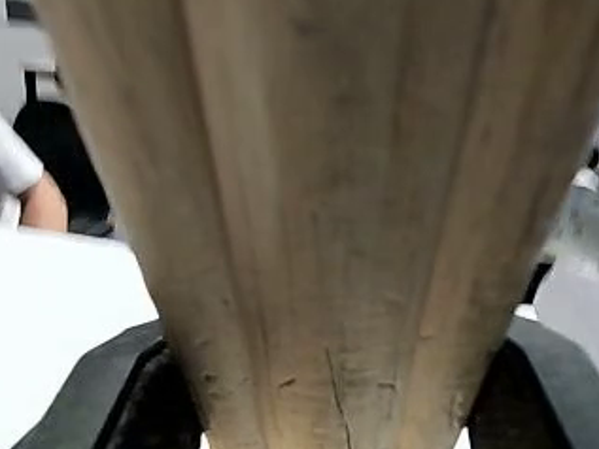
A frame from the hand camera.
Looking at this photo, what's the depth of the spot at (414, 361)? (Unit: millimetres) 67mm
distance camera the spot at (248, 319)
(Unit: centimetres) 6.3cm
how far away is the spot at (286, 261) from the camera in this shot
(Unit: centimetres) 5.7cm
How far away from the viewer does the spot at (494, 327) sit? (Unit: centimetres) 6.5cm
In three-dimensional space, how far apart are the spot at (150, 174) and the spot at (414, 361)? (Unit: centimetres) 3.7cm
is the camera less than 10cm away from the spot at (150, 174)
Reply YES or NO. YES
